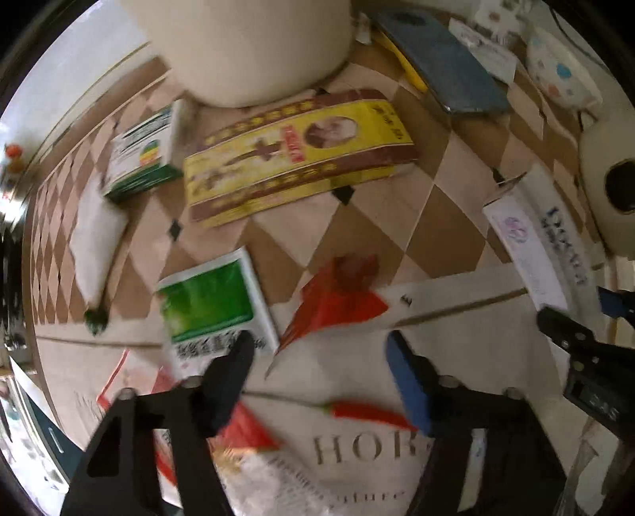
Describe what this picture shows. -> A wide-angle view of a cluttered surface with a brown diamond pattern, holding a yellow and brown box, several packets, a phone and a red chilli-like item, with black gripper parts along the lower edge.
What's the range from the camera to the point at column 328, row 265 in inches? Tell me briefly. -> Roughly 5.6 inches from the viewpoint.
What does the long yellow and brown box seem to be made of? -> It seems to be made of cardboard.
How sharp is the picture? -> Somewhat soft and blurry
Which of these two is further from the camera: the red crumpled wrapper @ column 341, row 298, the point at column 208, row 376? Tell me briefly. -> Looks like the red crumpled wrapper @ column 341, row 298.
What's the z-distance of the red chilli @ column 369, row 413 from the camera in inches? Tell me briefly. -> Depth: 5.2 inches.
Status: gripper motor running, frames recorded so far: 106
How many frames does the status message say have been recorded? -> 106 frames
